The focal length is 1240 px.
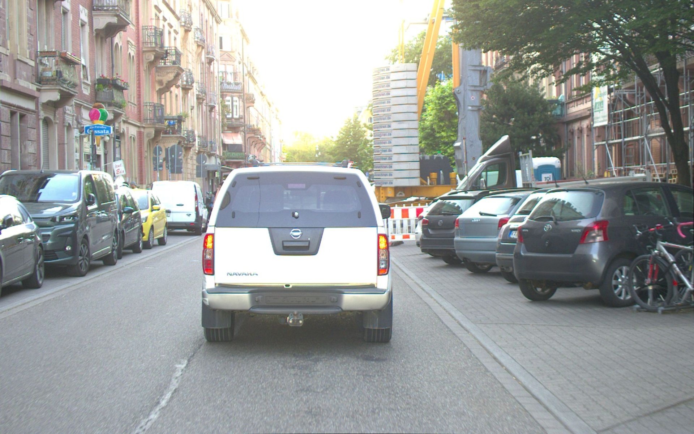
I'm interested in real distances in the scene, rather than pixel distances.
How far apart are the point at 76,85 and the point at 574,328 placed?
26.4 m

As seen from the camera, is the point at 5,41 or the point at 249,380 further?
the point at 5,41

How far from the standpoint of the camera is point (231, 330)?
1178cm

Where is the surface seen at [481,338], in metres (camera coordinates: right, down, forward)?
(1.41, 1.29, 12.80)

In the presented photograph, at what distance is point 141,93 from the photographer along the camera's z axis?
54447 millimetres

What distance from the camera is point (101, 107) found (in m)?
44.3

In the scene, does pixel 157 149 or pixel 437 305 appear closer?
pixel 437 305

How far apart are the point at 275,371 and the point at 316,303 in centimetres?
94

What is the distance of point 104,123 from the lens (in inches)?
1667

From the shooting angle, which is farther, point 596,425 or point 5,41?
point 5,41

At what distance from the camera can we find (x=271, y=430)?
26.3ft

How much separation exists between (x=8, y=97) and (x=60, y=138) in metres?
10.2

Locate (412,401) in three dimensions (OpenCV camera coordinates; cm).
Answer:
(50, 138, 909)

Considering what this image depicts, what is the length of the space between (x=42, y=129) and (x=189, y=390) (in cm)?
2643

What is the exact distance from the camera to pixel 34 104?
33.6 m

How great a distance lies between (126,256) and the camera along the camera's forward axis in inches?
972

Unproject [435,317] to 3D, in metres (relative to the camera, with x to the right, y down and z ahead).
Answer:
(1.08, 1.24, 14.75)

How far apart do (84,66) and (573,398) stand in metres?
31.1

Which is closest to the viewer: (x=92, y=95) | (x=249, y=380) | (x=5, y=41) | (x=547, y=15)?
(x=249, y=380)

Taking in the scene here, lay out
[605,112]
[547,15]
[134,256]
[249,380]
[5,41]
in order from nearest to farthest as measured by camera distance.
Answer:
[249,380] < [547,15] < [134,256] < [5,41] < [605,112]

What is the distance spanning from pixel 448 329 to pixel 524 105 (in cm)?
4395

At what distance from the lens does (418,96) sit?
41238mm

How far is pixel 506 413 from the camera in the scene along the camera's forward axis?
28.5 feet
